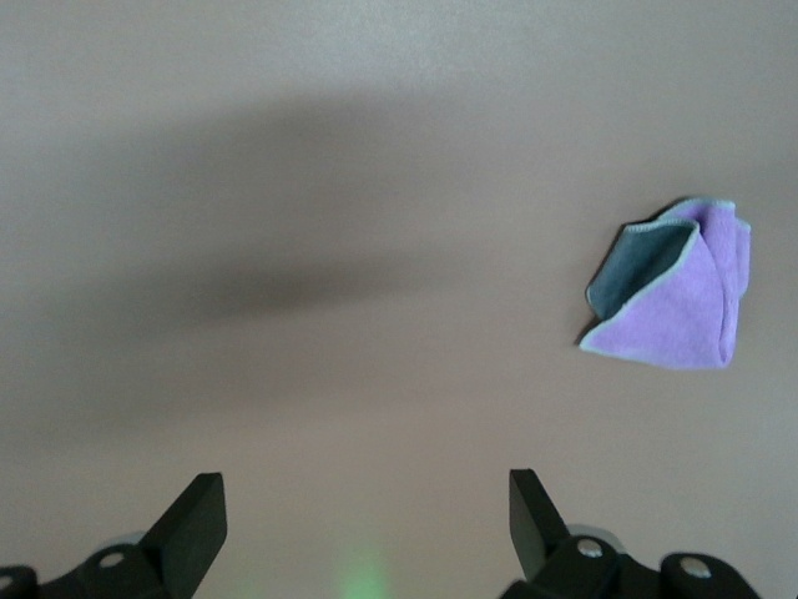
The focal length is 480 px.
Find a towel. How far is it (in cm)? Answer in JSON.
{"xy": [680, 300], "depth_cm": 38.1}
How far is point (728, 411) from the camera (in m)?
0.497
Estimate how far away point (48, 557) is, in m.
0.508
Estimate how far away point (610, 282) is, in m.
0.413
